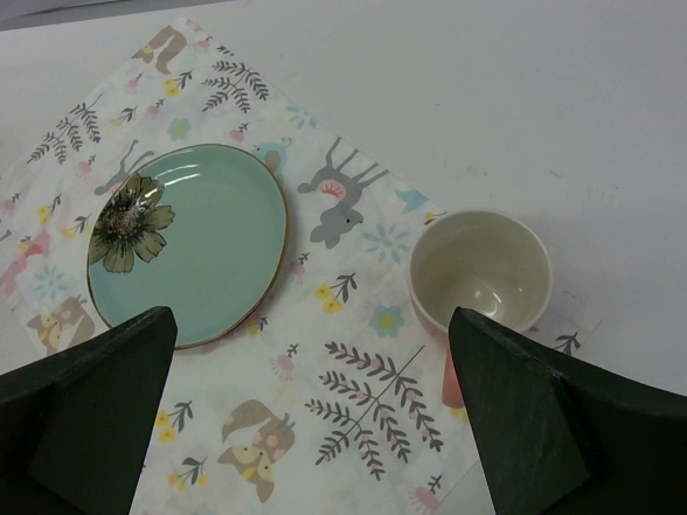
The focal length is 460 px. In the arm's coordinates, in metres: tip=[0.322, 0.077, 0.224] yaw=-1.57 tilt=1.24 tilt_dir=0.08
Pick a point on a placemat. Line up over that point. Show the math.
Placemat: at (306, 423)
Going straight down, the gripper lands at: (380, 383)
Gap right in the picture ≈ -0.058 m
Gap up in the picture ≈ -0.028 m
Picture right, in the arm's axes = (cos(yaw), sin(yaw)) = (cos(-1.57), sin(-1.57)) = (0.001, -1.000)
Picture up, in the arm's axes = (-sin(yaw), cos(yaw)) = (1.000, 0.001)
Move = gap right × picture right + gap up × picture up = -0.058 × (0.001, -1.000) + (-0.028) × (1.000, 0.001) = (-0.028, 0.058) m
Goal = tip + move = (0.322, 0.077) + (-0.028, 0.058) = (0.294, 0.135) m
Distance to move = √((-0.028)² + 0.058²) = 0.064 m
Lined up before the move (within 0.02 m)? 0.064 ≥ 0.02, so no
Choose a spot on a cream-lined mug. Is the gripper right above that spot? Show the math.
Cream-lined mug: at (478, 259)
Going straight down, the gripper lands at: (380, 383)
Gap right in the picture ≈ 0.078 m
Gap up in the picture ≈ 0.080 m
Picture right, in the arm's axes = (cos(yaw), sin(yaw)) = (cos(-1.57), sin(-1.57)) = (0.001, -1.000)
Picture up, in the arm's axes = (-sin(yaw), cos(yaw)) = (1.000, 0.001)
Move = gap right × picture right + gap up × picture up = 0.078 × (0.001, -1.000) + 0.080 × (1.000, 0.001) = (0.080, -0.078) m
Goal = tip + move = (0.322, 0.077) + (0.080, -0.078) = (0.402, -0.001) m
Distance to move = √(0.080² + (-0.078)²) = 0.112 m
Lined up (within 0.02 m)? 0.112 ≥ 0.02, so no
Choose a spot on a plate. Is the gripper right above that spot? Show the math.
Plate: at (189, 238)
Going straight down, the gripper lands at: (380, 383)
Gap right in the picture ≈ -0.168 m
Gap up in the picture ≈ 0.134 m
Picture right, in the arm's axes = (cos(yaw), sin(yaw)) = (cos(-1.57), sin(-1.57)) = (0.001, -1.000)
Picture up, in the arm's axes = (-sin(yaw), cos(yaw)) = (1.000, 0.001)
Move = gap right × picture right + gap up × picture up = -0.168 × (0.001, -1.000) + 0.134 × (1.000, 0.001) = (0.134, 0.168) m
Goal = tip + move = (0.322, 0.077) + (0.134, 0.168) = (0.456, 0.245) m
Distance to move = √(0.134² + 0.168²) = 0.215 m
Lined up (within 0.02 m)? 0.215 ≥ 0.02, so no
